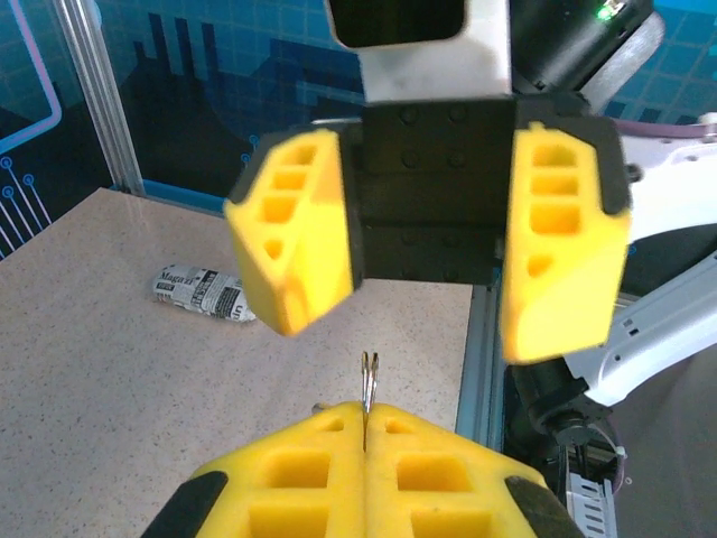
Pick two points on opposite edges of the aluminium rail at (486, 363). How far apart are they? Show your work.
Real span ≈ 5.8 cm
Endpoints: (463, 363), (504, 364)
Apparent span = √((504 - 463)² + (364 - 363)²) = 41 px
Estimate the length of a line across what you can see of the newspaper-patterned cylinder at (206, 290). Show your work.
Real span ≈ 6.2 cm
Endpoints: (201, 312), (212, 270)
Apparent span = √((212 - 201)² + (312 - 270)²) = 43 px
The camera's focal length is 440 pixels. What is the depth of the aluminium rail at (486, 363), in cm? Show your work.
Depth = focal length · real span / apparent span = 440 · 5.8 / 41 = 62.2 cm
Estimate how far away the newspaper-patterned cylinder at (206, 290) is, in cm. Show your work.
Depth = focal length · real span / apparent span = 440 · 6.2 / 43 = 63.4 cm
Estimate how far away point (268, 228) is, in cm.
10.8
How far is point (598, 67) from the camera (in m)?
0.20
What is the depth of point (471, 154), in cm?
14.5
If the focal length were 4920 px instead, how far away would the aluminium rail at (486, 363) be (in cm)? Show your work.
Depth = focal length · real span / apparent span = 4920 · 5.8 / 41 = 696.0 cm
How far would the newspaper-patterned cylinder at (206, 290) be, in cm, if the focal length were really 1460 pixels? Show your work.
Depth = focal length · real span / apparent span = 1460 · 6.2 / 43 = 210.5 cm
